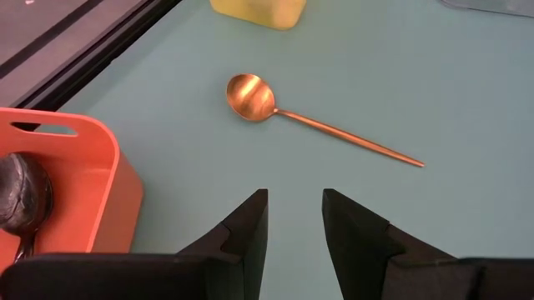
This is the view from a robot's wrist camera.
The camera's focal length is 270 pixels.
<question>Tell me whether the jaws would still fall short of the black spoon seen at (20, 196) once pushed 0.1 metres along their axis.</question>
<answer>nope</answer>
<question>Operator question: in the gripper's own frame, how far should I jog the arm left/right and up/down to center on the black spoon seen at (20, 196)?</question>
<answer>0.202 metres left / 0.046 metres down</answer>
